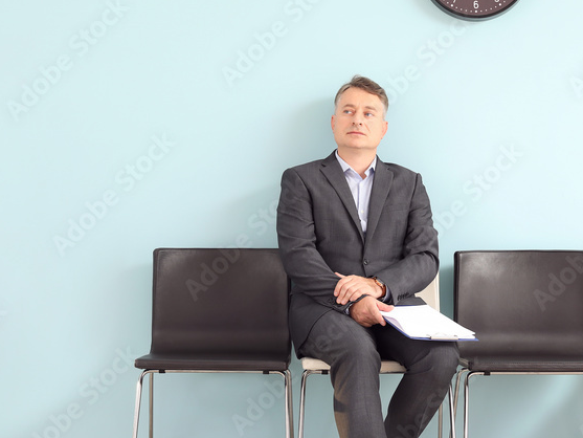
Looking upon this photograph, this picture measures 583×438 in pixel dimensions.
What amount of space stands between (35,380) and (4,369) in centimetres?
12

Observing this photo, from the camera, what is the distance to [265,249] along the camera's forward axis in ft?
8.75

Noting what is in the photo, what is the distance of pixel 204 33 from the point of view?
109 inches

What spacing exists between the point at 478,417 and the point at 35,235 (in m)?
1.85

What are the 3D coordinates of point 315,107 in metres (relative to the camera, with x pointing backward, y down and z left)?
(-2.75, -0.43, -0.10)

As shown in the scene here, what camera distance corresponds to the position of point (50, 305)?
2.80 m

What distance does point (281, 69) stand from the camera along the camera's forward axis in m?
2.75

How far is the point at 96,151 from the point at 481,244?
1.53 meters

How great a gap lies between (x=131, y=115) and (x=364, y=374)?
1363 millimetres

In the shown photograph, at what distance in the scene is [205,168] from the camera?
2.77 meters

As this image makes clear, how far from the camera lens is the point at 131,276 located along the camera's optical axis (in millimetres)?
2783

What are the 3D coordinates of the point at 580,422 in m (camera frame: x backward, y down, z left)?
(-2.63, 0.78, -1.11)

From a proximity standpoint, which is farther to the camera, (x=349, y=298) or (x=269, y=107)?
(x=269, y=107)

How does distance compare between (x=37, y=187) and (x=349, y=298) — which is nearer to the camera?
(x=349, y=298)

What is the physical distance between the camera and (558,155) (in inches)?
105

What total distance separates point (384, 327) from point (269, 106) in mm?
969

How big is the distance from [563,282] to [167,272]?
58.0 inches

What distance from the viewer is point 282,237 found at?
2.48 metres

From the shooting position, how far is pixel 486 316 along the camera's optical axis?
2569mm

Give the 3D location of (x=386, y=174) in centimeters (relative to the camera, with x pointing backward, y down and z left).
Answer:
(-253, -16, -34)
